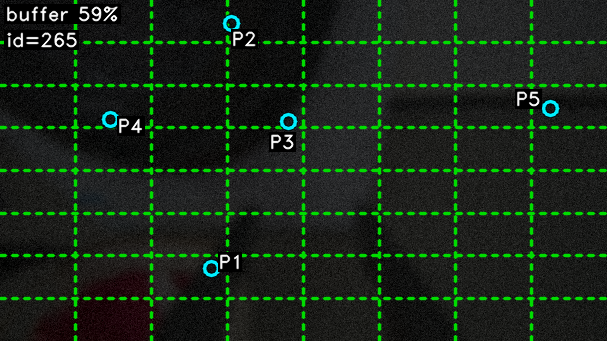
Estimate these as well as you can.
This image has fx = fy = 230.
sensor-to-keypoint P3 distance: 29 centimeters
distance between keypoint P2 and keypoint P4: 21 centimeters
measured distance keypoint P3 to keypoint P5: 90 centimeters
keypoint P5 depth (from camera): 69 centimeters
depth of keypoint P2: 19 centimeters
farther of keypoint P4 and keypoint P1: keypoint P4
